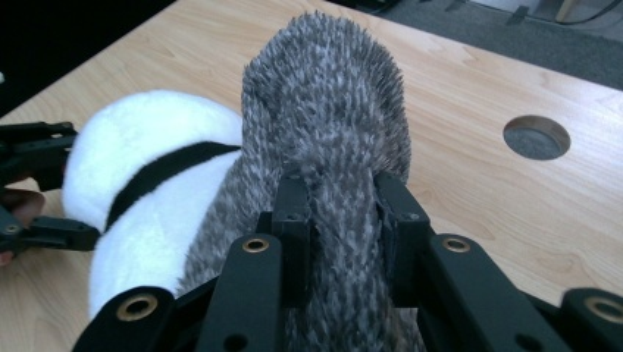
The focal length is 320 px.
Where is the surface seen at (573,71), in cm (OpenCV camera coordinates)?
(90.5, -36.1, 109.0)

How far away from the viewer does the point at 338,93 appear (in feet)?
0.37

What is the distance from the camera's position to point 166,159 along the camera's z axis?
7.54 inches

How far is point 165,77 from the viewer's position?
1.365ft

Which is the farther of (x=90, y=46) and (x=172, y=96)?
(x=90, y=46)

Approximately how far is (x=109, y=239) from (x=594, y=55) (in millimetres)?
1520

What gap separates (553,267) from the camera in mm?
217

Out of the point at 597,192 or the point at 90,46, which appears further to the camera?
the point at 90,46

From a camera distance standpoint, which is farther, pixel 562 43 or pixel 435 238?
pixel 562 43

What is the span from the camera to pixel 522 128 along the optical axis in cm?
28.7

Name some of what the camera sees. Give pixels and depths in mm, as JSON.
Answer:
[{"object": "grey sock", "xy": [323, 132], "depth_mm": 100}]

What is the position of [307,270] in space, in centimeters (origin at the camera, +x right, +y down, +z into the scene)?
(-0.1, 2.3, 7.8)

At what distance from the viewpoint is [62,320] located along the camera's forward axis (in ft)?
0.86

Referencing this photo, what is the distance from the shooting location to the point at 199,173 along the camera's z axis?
177mm

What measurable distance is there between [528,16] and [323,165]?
1.60m

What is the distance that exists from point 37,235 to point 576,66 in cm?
147.7

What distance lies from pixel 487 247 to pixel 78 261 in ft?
1.14

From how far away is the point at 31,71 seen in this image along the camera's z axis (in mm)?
557
